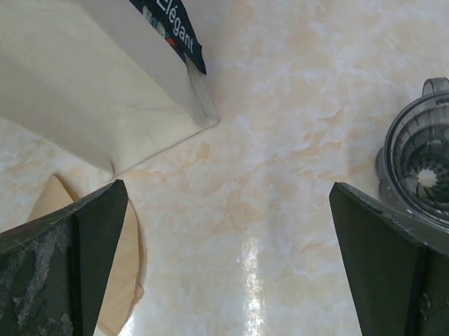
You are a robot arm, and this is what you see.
What lateral correction lines the TCP up with the grey dripper at [448, 162]? A rough figure will do. If it isn't there, say "n/a".
Answer: right: 7 in
